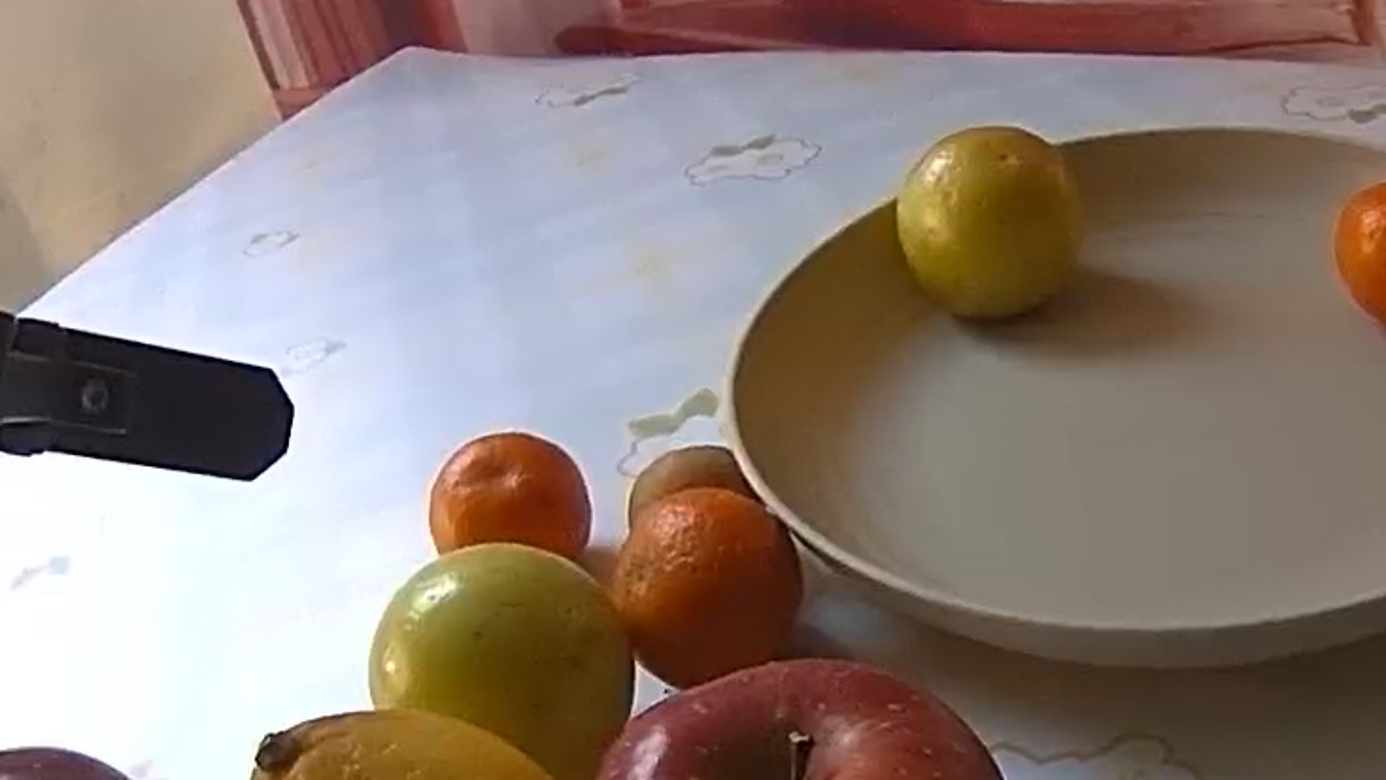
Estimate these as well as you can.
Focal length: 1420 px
Based on this photo, what's the distance between the beige plate at (1190, 465) and the yellow-green fruit at (992, 208)? Roughly is fine. -> approx. 0.08 m
With the gripper opened to 0.02 m, will the yellow-green fruit at (992, 208) fit between the fingers? (Y/N) -> N
